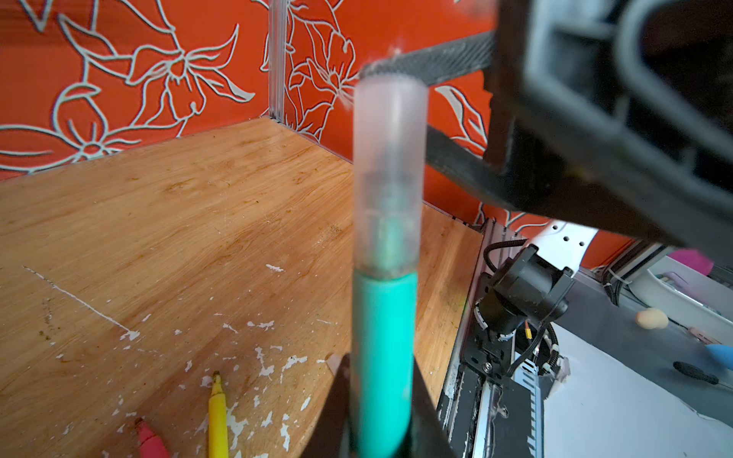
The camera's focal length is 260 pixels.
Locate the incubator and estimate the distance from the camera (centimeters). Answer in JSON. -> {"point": null, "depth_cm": null}
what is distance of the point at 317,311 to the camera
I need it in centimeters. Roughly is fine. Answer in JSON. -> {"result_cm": 37}
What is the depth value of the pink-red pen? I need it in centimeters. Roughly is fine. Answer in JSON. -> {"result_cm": 23}
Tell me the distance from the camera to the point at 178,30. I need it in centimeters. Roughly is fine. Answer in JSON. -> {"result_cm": 53}
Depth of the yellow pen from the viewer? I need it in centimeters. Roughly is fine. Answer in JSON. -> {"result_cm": 26}
